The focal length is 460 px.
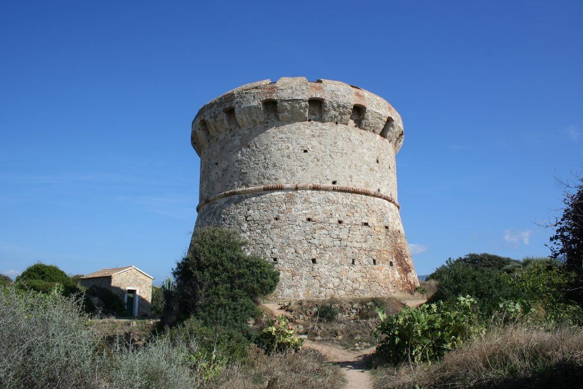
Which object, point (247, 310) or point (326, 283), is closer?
point (247, 310)

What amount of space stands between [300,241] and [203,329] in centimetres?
448

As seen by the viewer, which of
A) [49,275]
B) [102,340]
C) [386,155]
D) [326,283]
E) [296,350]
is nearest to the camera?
[102,340]

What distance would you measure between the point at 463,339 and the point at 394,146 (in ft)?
28.7

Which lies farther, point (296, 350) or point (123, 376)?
point (296, 350)

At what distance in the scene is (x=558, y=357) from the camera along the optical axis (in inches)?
214

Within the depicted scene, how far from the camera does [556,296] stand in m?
7.48

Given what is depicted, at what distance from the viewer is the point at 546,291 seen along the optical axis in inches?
317

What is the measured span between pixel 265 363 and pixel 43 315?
11.3 feet

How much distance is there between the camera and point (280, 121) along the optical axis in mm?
12906

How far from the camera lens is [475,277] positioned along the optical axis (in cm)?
898

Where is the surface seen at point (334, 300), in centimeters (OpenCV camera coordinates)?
(102, 250, 1084)

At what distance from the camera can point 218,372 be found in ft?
21.0

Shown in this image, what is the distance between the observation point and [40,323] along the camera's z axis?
5.04 metres

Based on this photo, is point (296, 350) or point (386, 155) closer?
point (296, 350)

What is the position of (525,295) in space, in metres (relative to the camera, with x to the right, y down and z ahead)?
(4.34, 1.87, 8.52)

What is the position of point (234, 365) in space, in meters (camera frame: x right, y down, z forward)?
(-0.83, 2.52, 6.75)

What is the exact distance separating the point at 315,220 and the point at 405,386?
6542 millimetres

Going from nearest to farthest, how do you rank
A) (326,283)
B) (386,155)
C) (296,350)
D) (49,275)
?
(296,350) < (326,283) < (386,155) < (49,275)

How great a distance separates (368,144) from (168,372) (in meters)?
9.67

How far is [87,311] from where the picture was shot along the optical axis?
15.6 metres

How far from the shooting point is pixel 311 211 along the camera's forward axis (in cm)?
1222

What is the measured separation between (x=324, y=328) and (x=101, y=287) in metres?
13.7
